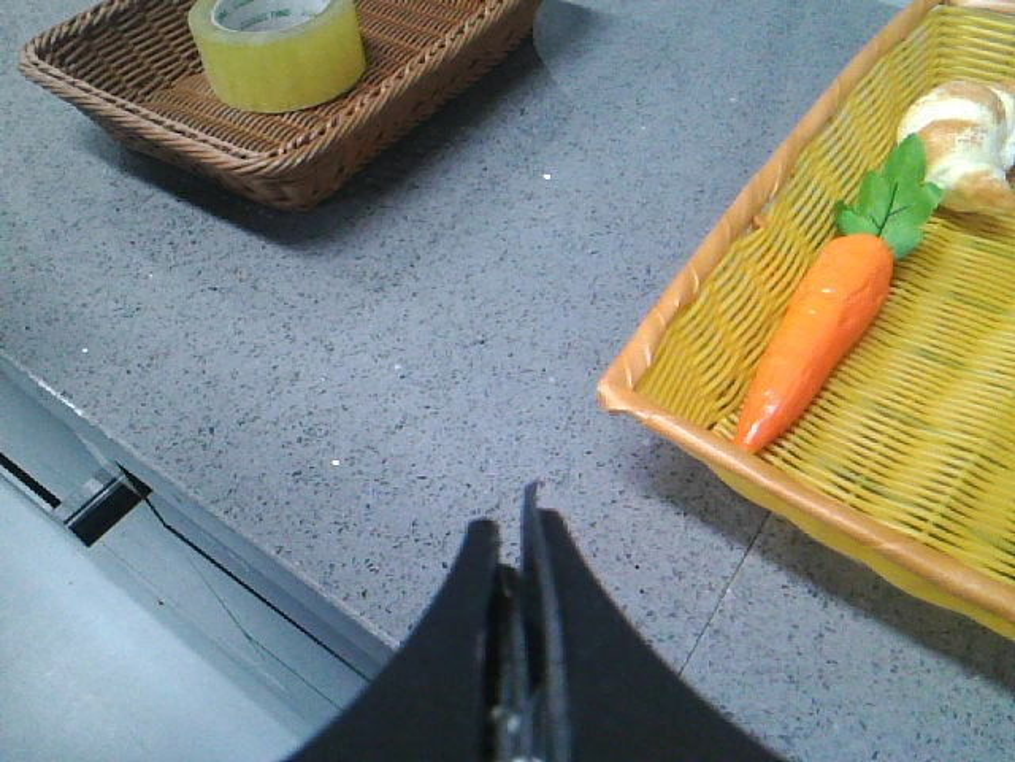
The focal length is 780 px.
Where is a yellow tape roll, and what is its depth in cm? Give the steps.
Location: (276, 56)
Endpoints: (200, 56), (363, 56)
Span in pixels = 363 - 200 = 163 px
Physical span ~ 10.7 cm
Depth = focal length * physical span / span in pixels = 780 * 10.7 / 163 = 51.2 cm
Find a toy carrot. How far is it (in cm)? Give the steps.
Location: (841, 294)
Endpoints: (804, 277), (874, 317)
Span in pixels = sqrt((874 - 804)**2 + (317 - 277)**2) = 81 px
Physical span ~ 3.7 cm
Depth = focal length * physical span / span in pixels = 780 * 3.7 / 81 = 35.6 cm
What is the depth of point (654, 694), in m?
0.070
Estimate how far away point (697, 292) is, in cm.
34.4
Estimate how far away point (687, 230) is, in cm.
46.4
